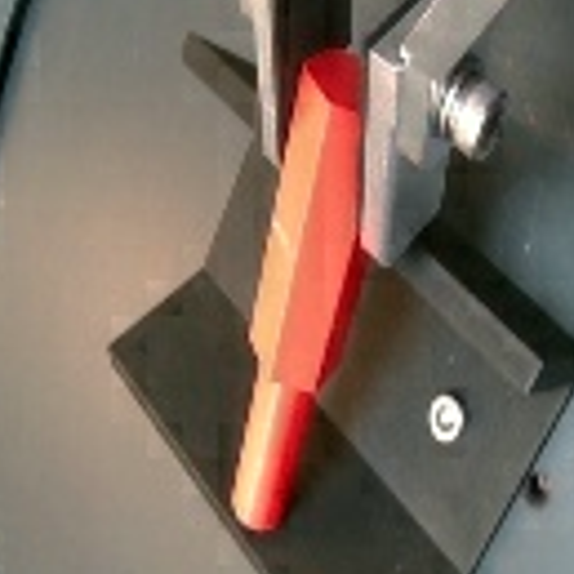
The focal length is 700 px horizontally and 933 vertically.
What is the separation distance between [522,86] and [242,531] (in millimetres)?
122

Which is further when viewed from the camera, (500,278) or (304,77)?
(500,278)

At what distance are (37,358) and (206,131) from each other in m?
0.120

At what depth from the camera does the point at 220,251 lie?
0.244 metres

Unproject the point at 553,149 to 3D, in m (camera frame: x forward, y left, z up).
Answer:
(0.186, -0.072, 0.028)

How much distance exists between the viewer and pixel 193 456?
8.22 inches

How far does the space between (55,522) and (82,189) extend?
0.110 meters

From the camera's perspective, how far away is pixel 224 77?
190 millimetres

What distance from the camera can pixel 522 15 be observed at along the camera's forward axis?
0.629ft

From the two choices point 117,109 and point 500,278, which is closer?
point 500,278

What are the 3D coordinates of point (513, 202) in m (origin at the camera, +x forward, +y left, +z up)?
(0.192, -0.063, 0.018)

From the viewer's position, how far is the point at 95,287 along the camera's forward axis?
0.293m

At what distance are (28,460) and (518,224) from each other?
0.761ft

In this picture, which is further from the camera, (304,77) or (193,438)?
(193,438)

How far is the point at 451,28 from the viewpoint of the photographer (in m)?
0.106

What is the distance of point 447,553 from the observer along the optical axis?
7.58 inches

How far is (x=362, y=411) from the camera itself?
20.9cm

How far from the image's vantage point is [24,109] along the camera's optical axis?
325 mm

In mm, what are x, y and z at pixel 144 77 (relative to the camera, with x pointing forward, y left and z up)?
(279, 56, 62)

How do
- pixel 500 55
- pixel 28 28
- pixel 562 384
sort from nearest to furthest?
pixel 562 384, pixel 500 55, pixel 28 28

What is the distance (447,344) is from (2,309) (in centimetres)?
22.6

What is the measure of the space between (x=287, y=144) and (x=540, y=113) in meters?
0.079

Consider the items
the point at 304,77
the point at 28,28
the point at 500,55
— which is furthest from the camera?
the point at 28,28
